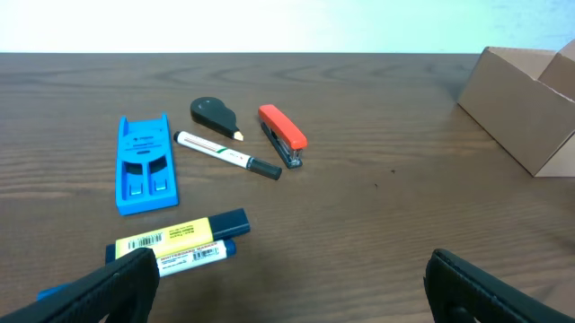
1. How far is the blue case located at (146, 188) beyond where the jaws currently end, along the gripper axis?
A) 30.8 inches B) 6.5 inches C) 14.1 inches
B
2. Sideways adjustment for the yellow highlighter located at (176, 238)?
A) left 3.7 inches B) right 3.7 inches
A
3. What distance along the pointing axis separates the jaws from the yellow highlighter located at (176, 238)?
A) 6.8 inches B) 4.7 inches
B
4. You're trying to reach the blue case located at (146, 188). Move left or right?
A) left B) right
A
